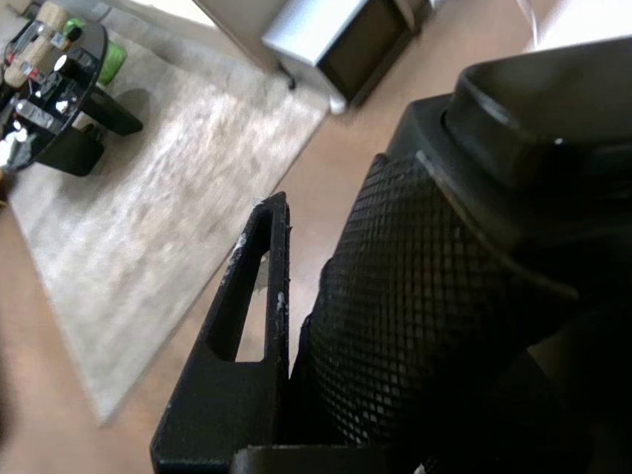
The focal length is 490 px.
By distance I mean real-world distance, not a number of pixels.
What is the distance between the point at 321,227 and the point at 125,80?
2.186 metres

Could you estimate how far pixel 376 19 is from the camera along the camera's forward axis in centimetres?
165.6

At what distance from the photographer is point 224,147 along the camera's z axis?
224.2 centimetres

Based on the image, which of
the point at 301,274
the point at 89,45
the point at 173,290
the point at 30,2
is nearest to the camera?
the point at 301,274

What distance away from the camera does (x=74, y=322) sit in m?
2.366

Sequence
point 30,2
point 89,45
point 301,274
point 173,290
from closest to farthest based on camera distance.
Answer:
point 301,274
point 173,290
point 89,45
point 30,2

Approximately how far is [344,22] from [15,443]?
2.390 metres

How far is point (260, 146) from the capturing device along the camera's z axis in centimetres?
208.9

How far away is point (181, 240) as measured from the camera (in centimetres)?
214.4

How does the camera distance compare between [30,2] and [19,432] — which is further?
[30,2]

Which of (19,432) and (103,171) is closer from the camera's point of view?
(19,432)

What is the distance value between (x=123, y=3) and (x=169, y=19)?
73.1 centimetres

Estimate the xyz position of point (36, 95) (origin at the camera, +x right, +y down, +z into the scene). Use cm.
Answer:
(-148.2, -75.2, 247.8)

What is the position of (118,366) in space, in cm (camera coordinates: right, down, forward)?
(-85.3, 55.9, 203.8)

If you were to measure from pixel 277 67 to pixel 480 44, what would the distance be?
0.801 meters

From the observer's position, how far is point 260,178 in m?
2.006

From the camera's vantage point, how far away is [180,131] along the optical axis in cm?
251.0

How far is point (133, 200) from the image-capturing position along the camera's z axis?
251.2cm

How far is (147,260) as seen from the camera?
223.3 cm

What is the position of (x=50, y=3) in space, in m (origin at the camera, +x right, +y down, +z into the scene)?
(-1.894, -1.664, 3.322)

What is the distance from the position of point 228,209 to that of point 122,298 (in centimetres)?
69.1

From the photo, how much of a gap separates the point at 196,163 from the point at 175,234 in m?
0.370
